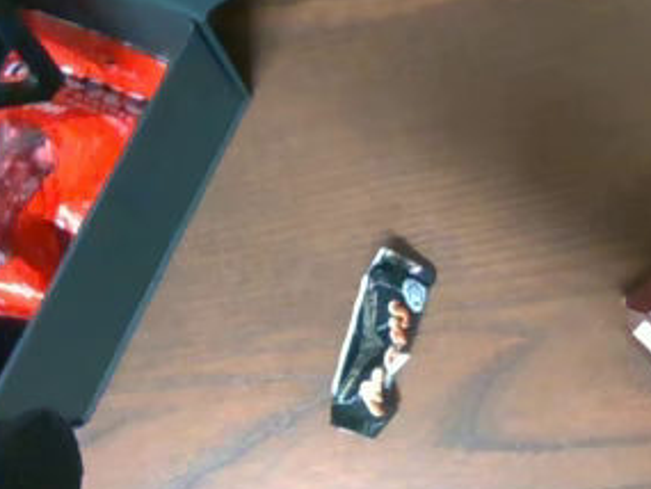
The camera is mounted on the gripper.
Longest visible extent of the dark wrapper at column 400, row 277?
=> approximately 8.2 cm
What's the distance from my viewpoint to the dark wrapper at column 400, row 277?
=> approximately 34.1 cm
